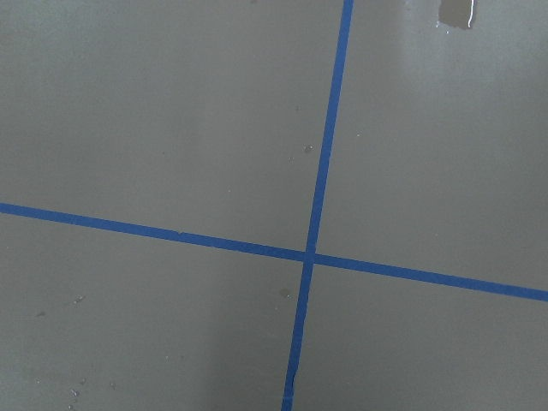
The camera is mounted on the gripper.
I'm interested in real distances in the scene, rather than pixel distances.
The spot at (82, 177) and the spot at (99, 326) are 15.3 cm apart.
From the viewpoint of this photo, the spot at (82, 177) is 41.2 cm away.
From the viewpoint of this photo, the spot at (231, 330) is 39.5 cm away.
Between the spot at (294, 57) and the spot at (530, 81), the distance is 24.1 cm.
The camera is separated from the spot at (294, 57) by 41.3 cm.
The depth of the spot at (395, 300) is 39.2 cm.
